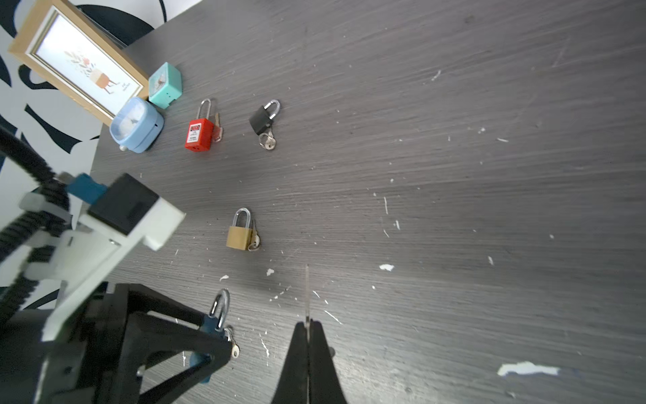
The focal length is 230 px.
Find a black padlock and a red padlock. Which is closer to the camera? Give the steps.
Black padlock: pixel (261, 120), depth ≈ 32.1 cm
Red padlock: pixel (205, 132), depth ≈ 37.1 cm
Compare the depths: 32.1 < 37.1
Answer: black padlock
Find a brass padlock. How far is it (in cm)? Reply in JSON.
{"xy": [239, 239], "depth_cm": 29.6}
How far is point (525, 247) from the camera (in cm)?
17.6
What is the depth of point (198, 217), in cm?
35.6
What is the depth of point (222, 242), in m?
0.321
